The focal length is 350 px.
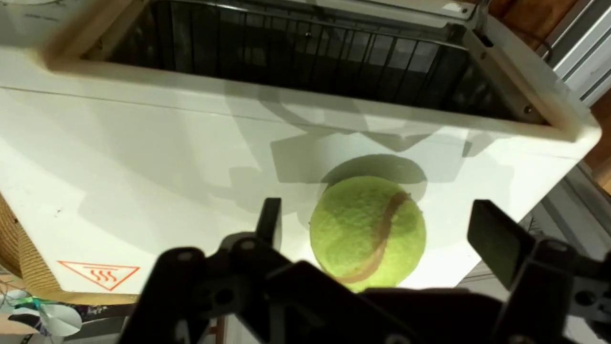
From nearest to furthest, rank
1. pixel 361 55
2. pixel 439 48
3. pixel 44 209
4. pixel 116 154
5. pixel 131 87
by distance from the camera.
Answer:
pixel 131 87, pixel 116 154, pixel 44 209, pixel 439 48, pixel 361 55

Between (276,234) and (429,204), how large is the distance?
14.1 cm

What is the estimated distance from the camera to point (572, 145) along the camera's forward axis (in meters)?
0.209

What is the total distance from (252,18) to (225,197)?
0.600ft

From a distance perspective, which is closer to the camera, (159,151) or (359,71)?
(159,151)

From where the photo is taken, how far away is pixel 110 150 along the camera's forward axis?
0.599 ft

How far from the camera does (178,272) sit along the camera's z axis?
100 mm

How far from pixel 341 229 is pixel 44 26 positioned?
0.169 meters

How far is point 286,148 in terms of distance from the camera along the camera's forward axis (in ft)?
0.623

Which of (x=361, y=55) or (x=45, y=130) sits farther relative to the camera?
(x=361, y=55)

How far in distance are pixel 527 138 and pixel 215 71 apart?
0.270 metres

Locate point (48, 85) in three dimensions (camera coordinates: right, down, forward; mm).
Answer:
(-116, -39, 157)

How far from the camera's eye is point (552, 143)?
0.207 metres

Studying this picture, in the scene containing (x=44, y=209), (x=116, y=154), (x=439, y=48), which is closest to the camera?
(x=116, y=154)

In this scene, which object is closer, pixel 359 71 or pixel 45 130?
pixel 45 130

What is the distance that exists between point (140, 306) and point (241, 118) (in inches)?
4.21

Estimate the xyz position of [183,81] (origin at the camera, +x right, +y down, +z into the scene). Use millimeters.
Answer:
(-59, -44, 167)

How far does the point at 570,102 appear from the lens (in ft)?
0.739

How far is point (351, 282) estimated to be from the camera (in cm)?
17.6

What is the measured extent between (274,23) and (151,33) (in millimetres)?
113

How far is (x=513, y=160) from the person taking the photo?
0.703 feet

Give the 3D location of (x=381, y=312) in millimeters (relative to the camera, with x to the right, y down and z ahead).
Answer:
(16, 31, 77)

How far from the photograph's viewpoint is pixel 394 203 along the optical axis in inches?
6.94
